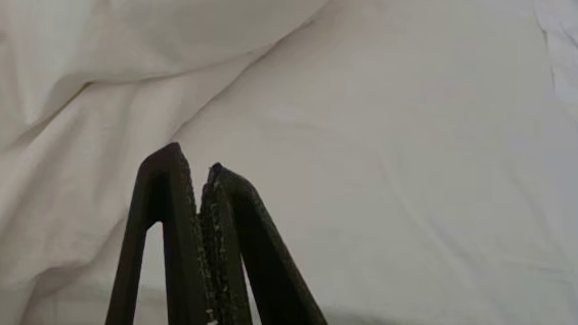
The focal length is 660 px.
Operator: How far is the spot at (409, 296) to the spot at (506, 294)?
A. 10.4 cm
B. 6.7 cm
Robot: B
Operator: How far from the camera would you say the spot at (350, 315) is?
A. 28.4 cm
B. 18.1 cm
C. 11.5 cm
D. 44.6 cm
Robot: D
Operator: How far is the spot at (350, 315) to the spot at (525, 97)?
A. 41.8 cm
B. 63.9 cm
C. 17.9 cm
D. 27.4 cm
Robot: D
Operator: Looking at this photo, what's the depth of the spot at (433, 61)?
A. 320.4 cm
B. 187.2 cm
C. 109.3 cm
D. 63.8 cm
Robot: D
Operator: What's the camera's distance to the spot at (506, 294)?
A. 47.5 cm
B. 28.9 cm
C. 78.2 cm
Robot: A
